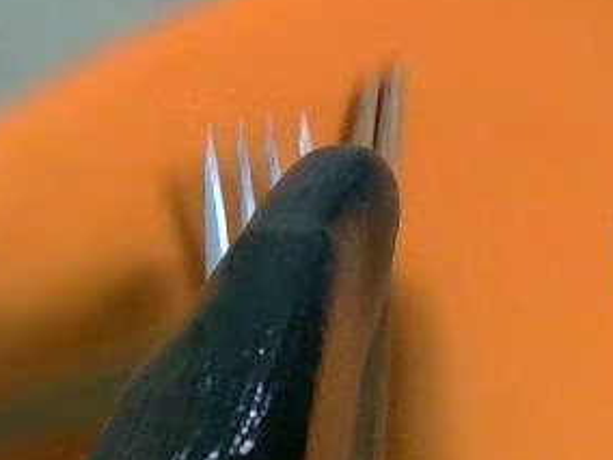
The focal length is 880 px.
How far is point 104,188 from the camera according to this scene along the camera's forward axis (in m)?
0.205

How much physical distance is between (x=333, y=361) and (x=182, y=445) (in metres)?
0.014

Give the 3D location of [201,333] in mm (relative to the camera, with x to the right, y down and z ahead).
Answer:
(-8, 8, 72)

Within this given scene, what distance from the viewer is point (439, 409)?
0.145m

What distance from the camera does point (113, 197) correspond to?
203mm

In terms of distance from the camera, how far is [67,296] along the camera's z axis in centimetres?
19.0

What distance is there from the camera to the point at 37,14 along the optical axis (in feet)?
0.864

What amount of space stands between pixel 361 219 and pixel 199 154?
0.395ft

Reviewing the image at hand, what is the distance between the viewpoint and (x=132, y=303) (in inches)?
7.29

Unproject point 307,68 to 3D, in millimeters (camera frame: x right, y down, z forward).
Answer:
(0, -38, 209)

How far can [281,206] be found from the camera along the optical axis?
3.53 inches

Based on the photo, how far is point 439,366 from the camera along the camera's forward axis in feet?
0.495

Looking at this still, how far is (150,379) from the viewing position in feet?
0.237

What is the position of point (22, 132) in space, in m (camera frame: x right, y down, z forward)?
(-0.068, -0.024, 0.222)
